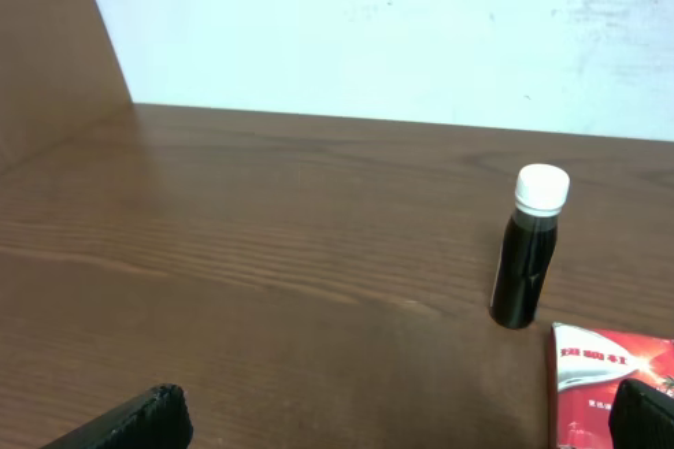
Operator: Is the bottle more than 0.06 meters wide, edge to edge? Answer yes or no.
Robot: no
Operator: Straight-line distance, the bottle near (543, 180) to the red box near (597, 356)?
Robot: approximately 0.11 meters
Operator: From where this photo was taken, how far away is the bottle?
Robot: approximately 0.25 meters
